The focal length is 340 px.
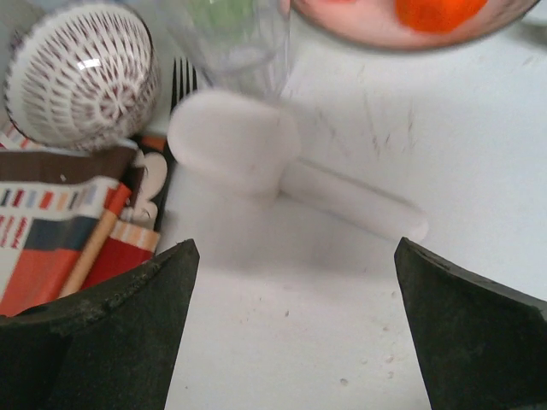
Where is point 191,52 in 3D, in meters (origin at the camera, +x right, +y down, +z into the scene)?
(-0.055, -0.102, 0.220)

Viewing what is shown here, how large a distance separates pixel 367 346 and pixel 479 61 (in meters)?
0.22

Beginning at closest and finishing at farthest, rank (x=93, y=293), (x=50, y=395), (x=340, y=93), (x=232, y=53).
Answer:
(x=50, y=395)
(x=93, y=293)
(x=232, y=53)
(x=340, y=93)

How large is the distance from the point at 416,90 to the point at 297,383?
0.716 feet

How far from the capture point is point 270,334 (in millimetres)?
208

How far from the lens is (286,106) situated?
26.1cm

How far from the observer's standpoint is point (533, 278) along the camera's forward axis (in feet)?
0.64

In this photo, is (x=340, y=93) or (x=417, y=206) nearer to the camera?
(x=417, y=206)

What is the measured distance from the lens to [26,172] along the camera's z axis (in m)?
0.26

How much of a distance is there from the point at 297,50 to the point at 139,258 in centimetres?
20.3

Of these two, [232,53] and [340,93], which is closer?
[232,53]

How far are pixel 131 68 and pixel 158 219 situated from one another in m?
0.12

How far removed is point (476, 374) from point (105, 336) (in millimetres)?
92

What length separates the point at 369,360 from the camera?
0.19 meters

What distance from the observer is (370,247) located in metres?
0.21

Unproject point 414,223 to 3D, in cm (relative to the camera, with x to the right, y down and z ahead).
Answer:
(8.7, 1.0, 20.6)

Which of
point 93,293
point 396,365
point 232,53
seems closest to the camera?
point 93,293

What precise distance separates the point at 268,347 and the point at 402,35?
0.24 meters

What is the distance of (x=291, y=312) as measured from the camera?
210 millimetres

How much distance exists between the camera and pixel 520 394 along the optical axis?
0.07 metres

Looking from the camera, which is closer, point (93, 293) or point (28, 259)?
point (93, 293)

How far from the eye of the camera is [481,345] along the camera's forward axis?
8.3 cm

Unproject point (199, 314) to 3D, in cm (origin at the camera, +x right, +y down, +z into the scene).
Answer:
(-4.8, 7.1, 21.8)
